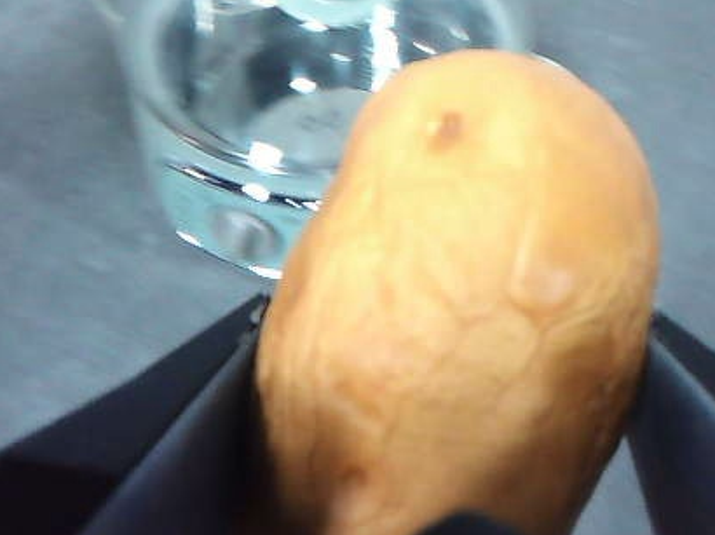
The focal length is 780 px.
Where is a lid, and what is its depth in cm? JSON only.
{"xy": [260, 32], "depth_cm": 56.5}
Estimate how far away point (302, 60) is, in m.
0.59
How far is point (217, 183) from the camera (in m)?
0.42
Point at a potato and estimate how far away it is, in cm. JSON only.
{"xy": [454, 338], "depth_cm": 8.5}
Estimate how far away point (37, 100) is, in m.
0.59
